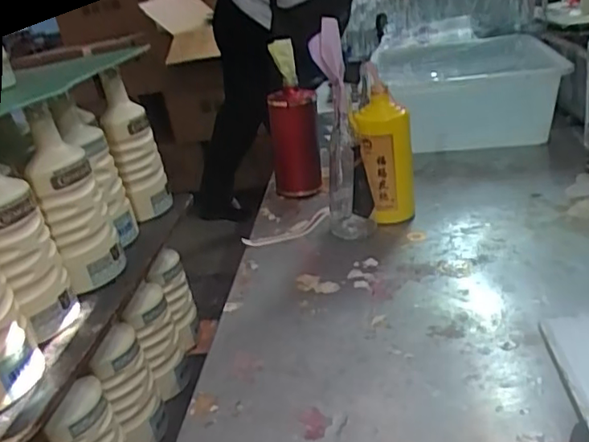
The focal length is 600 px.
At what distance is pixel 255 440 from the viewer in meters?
0.514

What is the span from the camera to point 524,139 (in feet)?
3.615

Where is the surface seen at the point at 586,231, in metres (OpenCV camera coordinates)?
(0.395, 0.014, 0.805)

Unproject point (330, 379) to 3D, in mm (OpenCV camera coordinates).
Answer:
(35, 154, 578)

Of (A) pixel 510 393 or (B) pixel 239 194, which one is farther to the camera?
(B) pixel 239 194

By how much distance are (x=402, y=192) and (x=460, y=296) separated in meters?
0.209

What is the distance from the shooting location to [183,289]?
3.366ft

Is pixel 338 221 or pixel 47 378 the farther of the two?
pixel 338 221

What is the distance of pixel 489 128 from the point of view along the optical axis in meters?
1.094

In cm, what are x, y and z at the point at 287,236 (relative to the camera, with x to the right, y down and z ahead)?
(-1.0, 2.3, 86.5)

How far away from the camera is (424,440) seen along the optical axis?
492mm

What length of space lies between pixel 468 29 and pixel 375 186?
0.621 m

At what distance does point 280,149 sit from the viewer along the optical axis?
1007mm

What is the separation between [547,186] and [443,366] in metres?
0.483

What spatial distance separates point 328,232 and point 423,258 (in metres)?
0.158

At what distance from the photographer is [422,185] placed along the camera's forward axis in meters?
0.970

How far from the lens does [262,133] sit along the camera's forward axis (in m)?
1.893

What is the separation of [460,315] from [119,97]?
1.782 ft

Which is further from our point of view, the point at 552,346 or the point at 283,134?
the point at 283,134

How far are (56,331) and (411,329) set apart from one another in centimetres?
39.4

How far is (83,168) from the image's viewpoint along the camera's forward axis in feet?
2.339

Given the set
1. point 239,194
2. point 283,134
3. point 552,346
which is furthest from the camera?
point 239,194

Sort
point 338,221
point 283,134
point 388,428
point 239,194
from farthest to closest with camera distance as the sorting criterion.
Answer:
point 239,194, point 283,134, point 338,221, point 388,428
